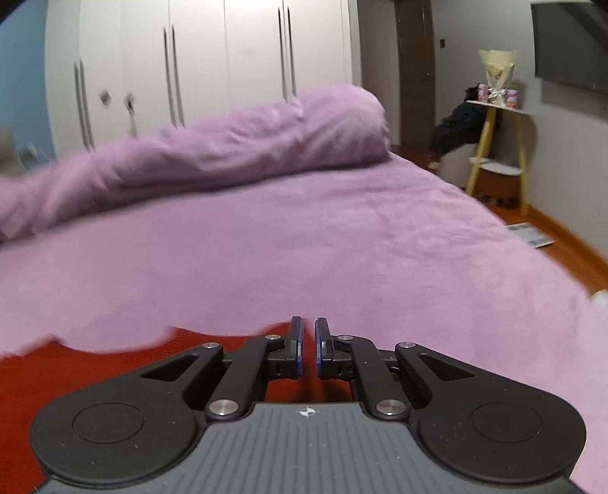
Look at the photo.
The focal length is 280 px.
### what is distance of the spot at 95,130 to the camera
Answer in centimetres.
154 cm from the camera.

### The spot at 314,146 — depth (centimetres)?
Depth: 62 cm.

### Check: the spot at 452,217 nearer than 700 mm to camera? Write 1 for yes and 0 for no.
1

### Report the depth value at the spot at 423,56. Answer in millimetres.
Looks like 2220 mm.

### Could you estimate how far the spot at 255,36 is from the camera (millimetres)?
The depth is 1423 mm.

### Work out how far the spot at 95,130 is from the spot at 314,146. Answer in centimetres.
I get 198 cm.

